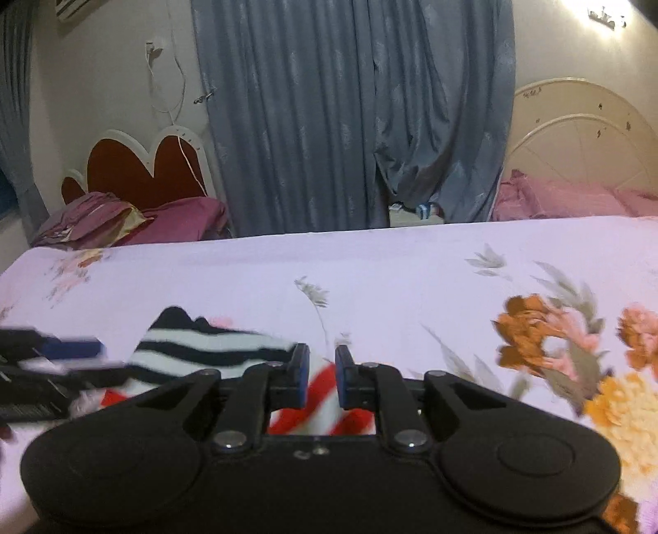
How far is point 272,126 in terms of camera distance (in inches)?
52.98

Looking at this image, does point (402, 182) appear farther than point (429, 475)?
Yes

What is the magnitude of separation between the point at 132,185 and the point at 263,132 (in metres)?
0.971

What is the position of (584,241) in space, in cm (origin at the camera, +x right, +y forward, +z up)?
(42.1, 35.5, 6.0)

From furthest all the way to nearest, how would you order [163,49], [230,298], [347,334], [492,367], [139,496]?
[163,49] → [230,298] → [347,334] → [492,367] → [139,496]

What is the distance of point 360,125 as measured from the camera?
51.11 inches

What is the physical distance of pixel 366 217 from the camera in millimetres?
1564

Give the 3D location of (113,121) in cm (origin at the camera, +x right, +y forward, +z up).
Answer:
(-135.0, 142.2, 101.3)

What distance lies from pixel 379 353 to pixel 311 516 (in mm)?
254

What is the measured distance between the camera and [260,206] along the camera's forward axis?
1597 mm

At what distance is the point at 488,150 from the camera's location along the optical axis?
3.753ft

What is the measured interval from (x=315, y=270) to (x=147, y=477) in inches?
14.65

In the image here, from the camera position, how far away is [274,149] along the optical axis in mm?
1407

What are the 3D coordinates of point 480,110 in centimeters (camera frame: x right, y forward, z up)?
(70.8, 109.0, 75.8)

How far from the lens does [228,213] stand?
5.453ft

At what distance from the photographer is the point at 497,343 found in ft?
0.864

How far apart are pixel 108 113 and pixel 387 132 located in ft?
5.692

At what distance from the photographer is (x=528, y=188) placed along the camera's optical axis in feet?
4.049

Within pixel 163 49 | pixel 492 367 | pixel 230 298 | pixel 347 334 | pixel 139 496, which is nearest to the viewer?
pixel 139 496

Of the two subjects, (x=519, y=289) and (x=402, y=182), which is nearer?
(x=519, y=289)

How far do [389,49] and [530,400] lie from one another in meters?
1.404

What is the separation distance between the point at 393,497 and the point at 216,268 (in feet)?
1.466

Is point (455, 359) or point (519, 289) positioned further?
point (519, 289)
